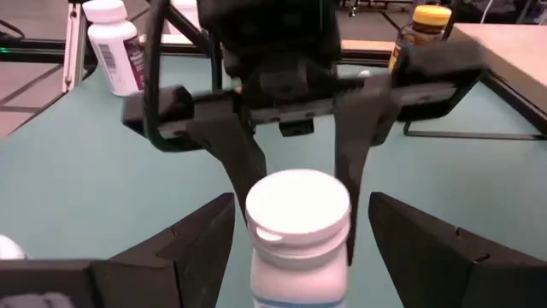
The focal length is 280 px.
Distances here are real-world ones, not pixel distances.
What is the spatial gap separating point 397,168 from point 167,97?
282mm

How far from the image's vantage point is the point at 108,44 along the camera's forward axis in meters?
0.39

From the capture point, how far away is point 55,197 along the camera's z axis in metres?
0.28

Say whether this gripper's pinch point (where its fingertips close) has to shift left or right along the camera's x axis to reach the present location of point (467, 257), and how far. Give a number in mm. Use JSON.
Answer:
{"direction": "right", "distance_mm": 31}

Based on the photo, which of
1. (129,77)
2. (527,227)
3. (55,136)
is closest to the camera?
(527,227)

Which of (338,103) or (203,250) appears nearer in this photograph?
(203,250)

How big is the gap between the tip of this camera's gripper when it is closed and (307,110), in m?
0.06

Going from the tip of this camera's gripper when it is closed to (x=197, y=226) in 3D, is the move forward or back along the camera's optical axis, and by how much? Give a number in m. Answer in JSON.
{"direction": "back", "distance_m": 0.034}

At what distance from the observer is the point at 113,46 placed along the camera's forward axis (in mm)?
387

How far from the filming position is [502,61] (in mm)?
218

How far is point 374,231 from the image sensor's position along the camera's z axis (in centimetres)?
10.1

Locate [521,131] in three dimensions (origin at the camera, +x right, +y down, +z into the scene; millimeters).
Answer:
(357, -36, 395)

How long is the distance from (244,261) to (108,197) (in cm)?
16.0

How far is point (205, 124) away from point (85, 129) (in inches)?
12.76

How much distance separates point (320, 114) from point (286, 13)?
59 millimetres

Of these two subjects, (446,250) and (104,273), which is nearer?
(104,273)

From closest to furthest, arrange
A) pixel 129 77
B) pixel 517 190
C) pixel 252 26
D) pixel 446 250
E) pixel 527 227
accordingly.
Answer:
1. pixel 446 250
2. pixel 252 26
3. pixel 527 227
4. pixel 517 190
5. pixel 129 77

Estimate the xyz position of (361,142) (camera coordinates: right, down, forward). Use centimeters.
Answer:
(4.1, -0.6, 13.0)

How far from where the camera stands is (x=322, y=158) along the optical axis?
34.0 centimetres

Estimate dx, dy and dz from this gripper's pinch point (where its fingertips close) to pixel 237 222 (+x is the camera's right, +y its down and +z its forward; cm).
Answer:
(-4.6, 4.5, 15.9)

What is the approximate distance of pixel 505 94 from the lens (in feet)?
1.51

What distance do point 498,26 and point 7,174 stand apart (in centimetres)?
54.6

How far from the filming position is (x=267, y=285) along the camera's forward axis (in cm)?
10.2

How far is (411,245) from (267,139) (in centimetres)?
29.6

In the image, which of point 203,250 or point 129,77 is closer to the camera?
point 203,250

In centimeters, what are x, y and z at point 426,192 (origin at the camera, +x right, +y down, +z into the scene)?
(16.7, 4.0, 30.3)

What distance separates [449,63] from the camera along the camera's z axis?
119mm
